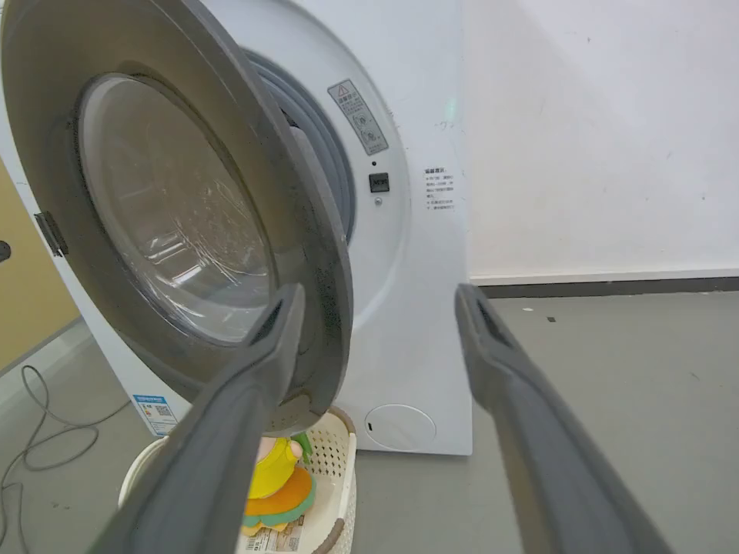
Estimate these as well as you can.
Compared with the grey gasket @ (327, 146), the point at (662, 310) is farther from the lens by 48 centimeters.
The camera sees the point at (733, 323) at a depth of 82 centimeters.
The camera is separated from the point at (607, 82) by 76 centimeters.
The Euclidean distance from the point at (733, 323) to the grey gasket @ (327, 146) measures 99 centimeters.
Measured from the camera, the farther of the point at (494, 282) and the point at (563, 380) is the point at (494, 282).
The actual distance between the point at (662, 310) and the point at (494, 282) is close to 40 centimeters.
